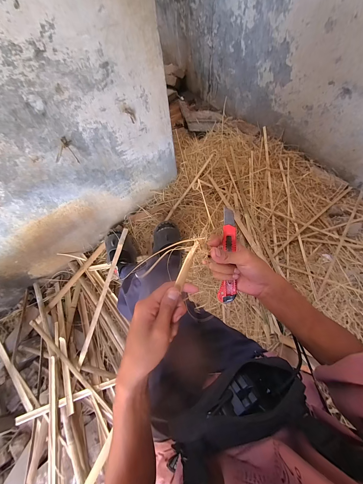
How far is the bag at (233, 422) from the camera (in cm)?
35.3
